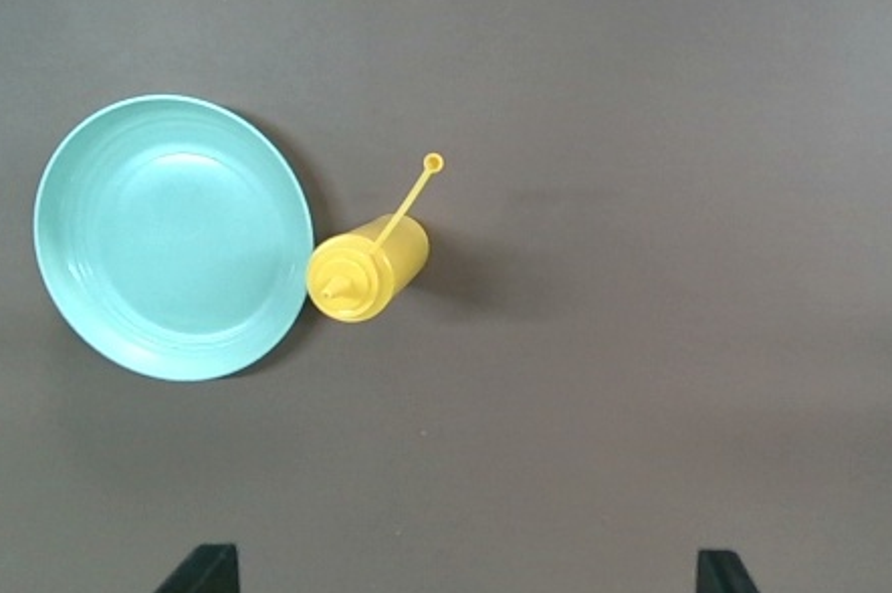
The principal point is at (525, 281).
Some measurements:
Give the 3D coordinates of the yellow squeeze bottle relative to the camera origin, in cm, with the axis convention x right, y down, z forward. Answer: (-8.5, -0.8, 40.8)
